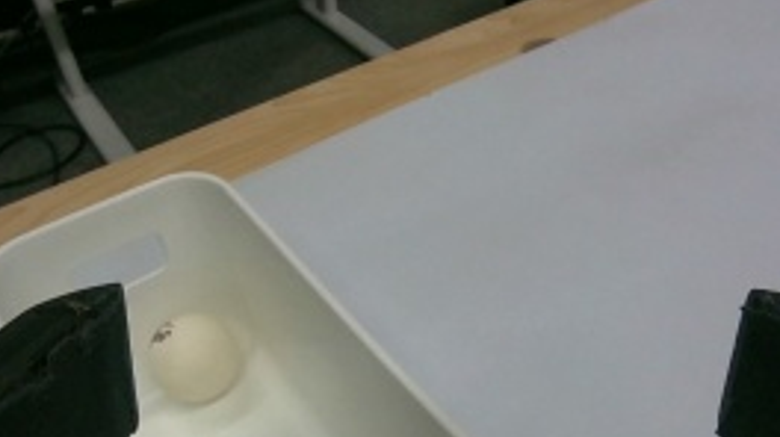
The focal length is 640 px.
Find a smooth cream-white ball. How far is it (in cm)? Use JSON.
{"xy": [193, 349], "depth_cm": 27.7}
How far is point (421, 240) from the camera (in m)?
0.368
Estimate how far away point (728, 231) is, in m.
0.369
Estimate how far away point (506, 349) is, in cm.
31.5
